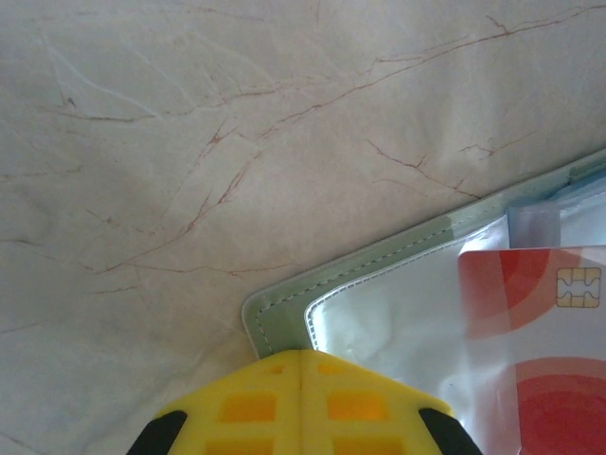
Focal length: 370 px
Input: From this vantage point, how far off is point (x=455, y=151)? Round it.
Output: Point (x=455, y=151) sits 0.10 m from the camera.
Input: I want to know how far point (x=455, y=151) is from point (x=120, y=227). Round it.
Output: The estimated distance from point (x=120, y=227) to point (x=455, y=151) is 0.08 m.
Input: Determine the distance from point (x=503, y=270) to point (x=273, y=67). Round it.
Output: Taking depth into account, point (x=503, y=270) and point (x=273, y=67) are 0.08 m apart.
Input: please estimate depth for point (x=120, y=227)
Round it.
Output: The scene depth at point (x=120, y=227) is 0.07 m.
Input: Could you estimate how far point (x=169, y=52) is from the camera? Round it.
Output: Point (x=169, y=52) has a depth from the camera of 0.07 m.
Input: If I'm looking through this camera, how far away is point (x=104, y=154)? Round it.
Output: Looking through the camera, point (x=104, y=154) is about 0.07 m away.
Input: Tell me how far it is between point (x=104, y=154) and point (x=169, y=52). Round it.
Output: The distance separating point (x=104, y=154) and point (x=169, y=52) is roughly 0.02 m.
Input: Compute the depth of point (x=503, y=270) in camera coordinates. Round it.
Output: The distance from the camera to point (x=503, y=270) is 0.10 m.
